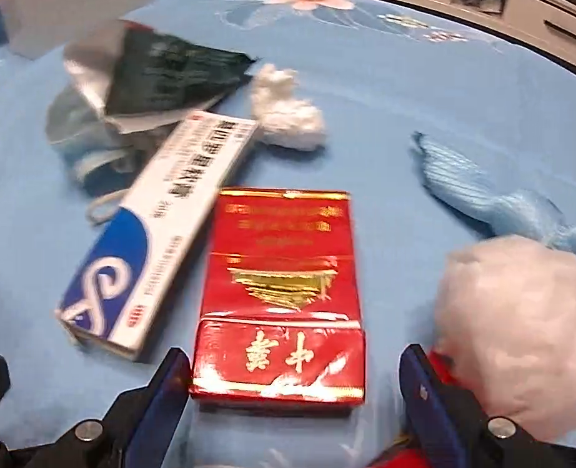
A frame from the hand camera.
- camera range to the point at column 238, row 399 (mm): 110
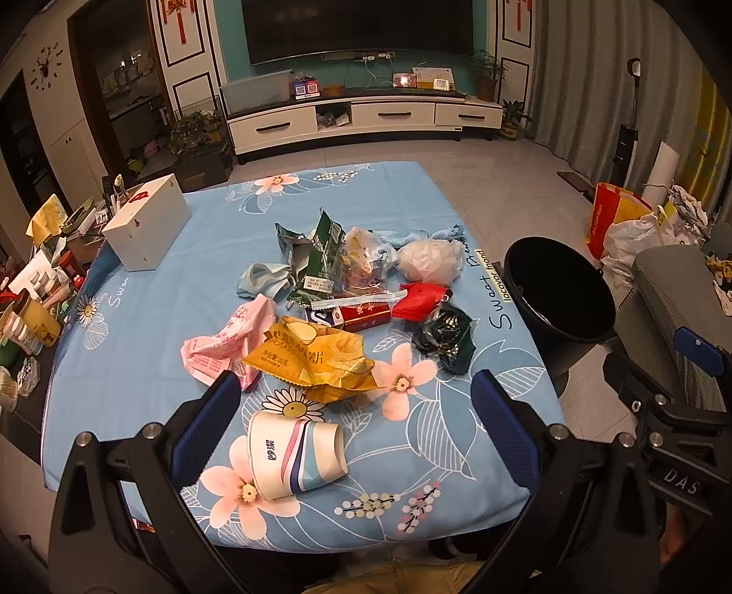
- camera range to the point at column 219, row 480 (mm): 222
